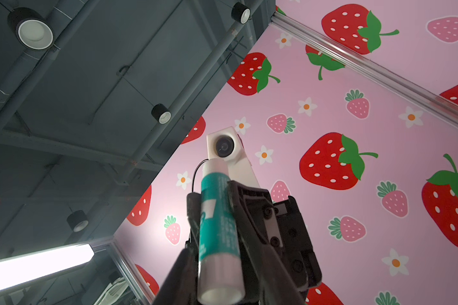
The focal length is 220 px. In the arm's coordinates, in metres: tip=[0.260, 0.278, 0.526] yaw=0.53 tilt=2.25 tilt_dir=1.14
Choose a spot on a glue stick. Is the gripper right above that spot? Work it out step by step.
Glue stick: at (217, 232)
Spot straight below the gripper: (226, 260)
Error right in the picture ≈ 0.005 m, ignoring height (the point only appears left of the landing spot because of the viewpoint)
Error up in the picture ≈ 0.005 m
Picture right, in the arm's axes = (cos(yaw), sin(yaw)) = (cos(0.53), sin(0.53)) = (0.863, 0.506)
Picture up, in the arm's axes = (-sin(yaw), cos(yaw)) = (-0.506, 0.863)
Move = error right * picture right + error up * picture up = 0.005 * (0.863, 0.506) + 0.005 * (-0.506, 0.863) = (0.002, 0.007) m
New position = tip + move = (0.260, 0.278) + (0.002, 0.007) = (0.262, 0.285) m
Length of the move = sqrt(0.002^2 + 0.007^2) = 0.007 m
Lined up (within 0.02 m)? 0.007 < 0.02, so yes
